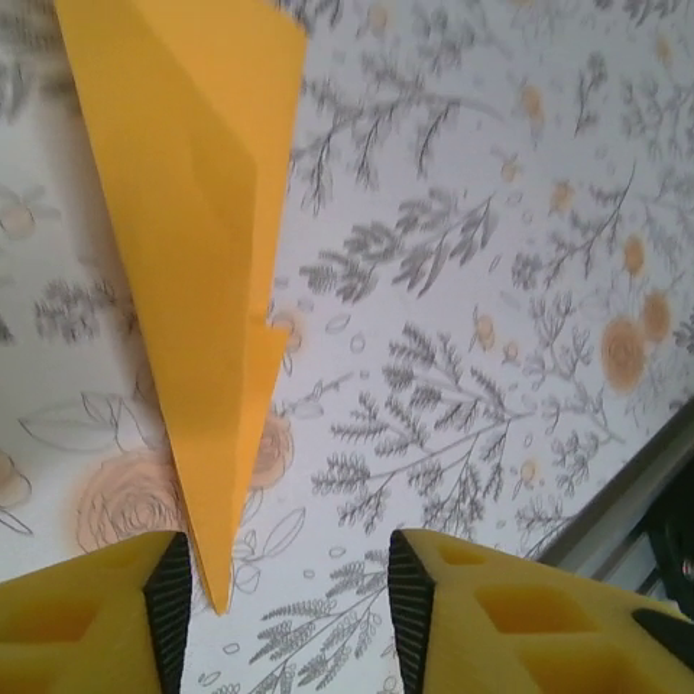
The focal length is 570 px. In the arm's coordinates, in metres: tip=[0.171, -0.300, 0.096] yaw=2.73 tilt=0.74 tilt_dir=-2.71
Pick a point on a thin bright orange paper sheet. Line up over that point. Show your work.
Thin bright orange paper sheet: at (180, 136)
Going straight down, the gripper lands at: (140, 485)
Error right in the picture ≈ 0.002 m
Error up in the picture ≈ 0.096 m
Picture right, in the arm's axes = (cos(yaw), sin(yaw)) = (cos(2.73), sin(2.73)) = (-0.916, 0.400)
Picture up, in the arm's axes = (-sin(yaw), cos(yaw)) = (-0.400, -0.916)
Move = error right · picture right + error up · picture up = 0.002 · (-0.916, 0.400) + 0.096 · (-0.400, -0.916) = (-0.040, -0.087) m
New position = tip + move = (0.171, -0.300) + (-0.040, -0.087) = (0.131, -0.387) m
Length of the move = √((-0.040)² + (-0.087)²) = 0.096 m
Lined up before moving (within 0.02 m)? 0.096 ≥ 0.02, so no
